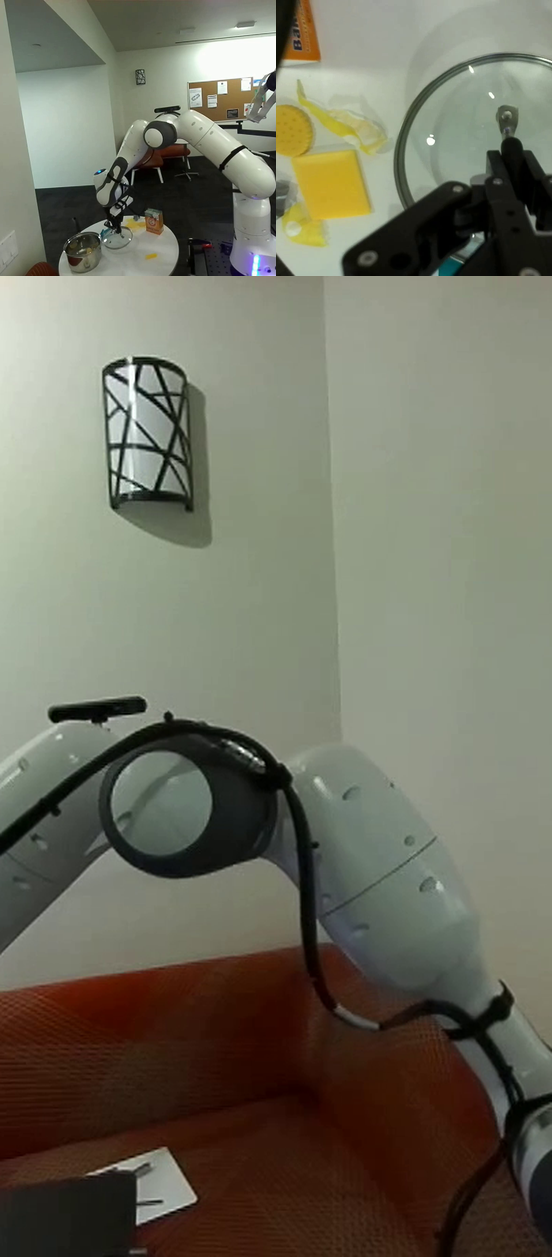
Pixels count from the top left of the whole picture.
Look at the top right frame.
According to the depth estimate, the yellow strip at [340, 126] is 26.5 cm from the camera.
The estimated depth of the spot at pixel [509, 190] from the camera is 11.5 cm.
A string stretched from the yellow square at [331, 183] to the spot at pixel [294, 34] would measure 13.4 cm.
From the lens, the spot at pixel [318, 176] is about 28.5 cm away.
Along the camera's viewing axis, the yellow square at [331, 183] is 28.3 cm out.
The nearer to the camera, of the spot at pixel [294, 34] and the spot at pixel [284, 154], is the spot at pixel [294, 34].
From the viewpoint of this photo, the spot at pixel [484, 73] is 21.4 cm away.
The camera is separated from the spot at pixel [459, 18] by 21.2 cm.
